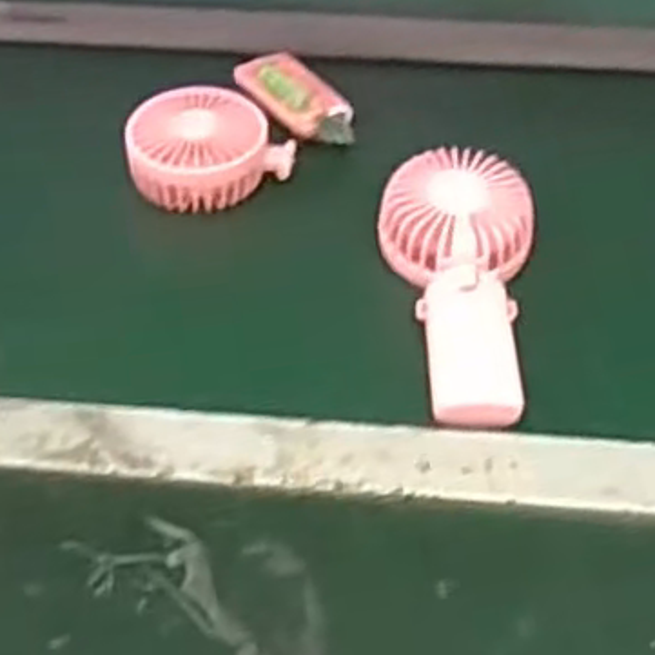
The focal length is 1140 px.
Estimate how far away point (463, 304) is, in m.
0.621
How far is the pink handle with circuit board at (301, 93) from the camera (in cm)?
79.1
